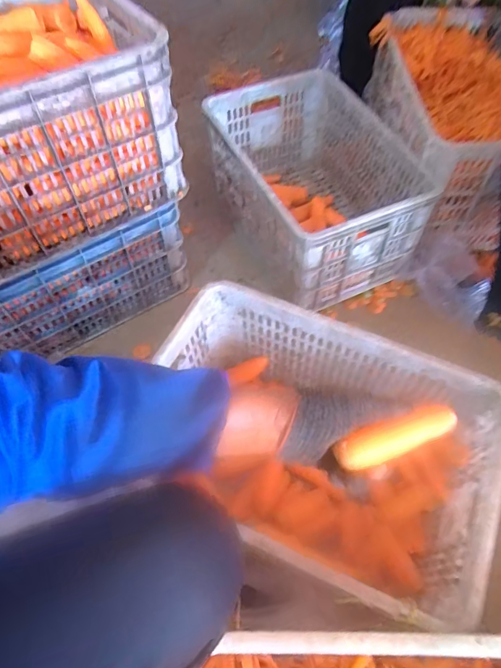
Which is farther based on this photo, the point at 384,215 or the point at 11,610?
the point at 384,215

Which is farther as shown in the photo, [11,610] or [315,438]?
[315,438]

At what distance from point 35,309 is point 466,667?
89.8cm

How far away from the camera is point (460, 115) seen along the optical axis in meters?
1.11

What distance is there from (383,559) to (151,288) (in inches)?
29.21

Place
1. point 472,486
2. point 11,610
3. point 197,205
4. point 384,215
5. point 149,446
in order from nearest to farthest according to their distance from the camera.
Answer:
point 11,610 < point 149,446 < point 472,486 < point 384,215 < point 197,205

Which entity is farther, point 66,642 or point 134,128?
point 134,128

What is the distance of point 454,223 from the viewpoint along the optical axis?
108.4 centimetres

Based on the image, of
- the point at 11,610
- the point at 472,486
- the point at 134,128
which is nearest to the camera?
the point at 11,610

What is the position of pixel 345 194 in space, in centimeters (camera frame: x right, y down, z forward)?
(27.8, -40.0, 124.8)

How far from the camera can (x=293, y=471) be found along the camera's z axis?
31.27 inches

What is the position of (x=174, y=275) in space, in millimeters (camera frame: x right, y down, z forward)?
(-178, -139, 1058)

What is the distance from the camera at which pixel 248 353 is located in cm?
88.5

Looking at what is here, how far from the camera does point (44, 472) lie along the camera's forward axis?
0.35 meters

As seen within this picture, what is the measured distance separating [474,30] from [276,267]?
0.99m

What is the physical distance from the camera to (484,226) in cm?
109.8

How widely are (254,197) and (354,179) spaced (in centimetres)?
34.3

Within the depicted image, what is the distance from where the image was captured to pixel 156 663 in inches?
12.15

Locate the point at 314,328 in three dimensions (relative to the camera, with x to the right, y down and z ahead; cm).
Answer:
(10.9, -0.9, 72.2)

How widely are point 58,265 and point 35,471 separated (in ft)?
1.83

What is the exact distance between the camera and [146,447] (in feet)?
1.22

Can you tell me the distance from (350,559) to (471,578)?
233 mm

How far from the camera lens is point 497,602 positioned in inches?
26.48
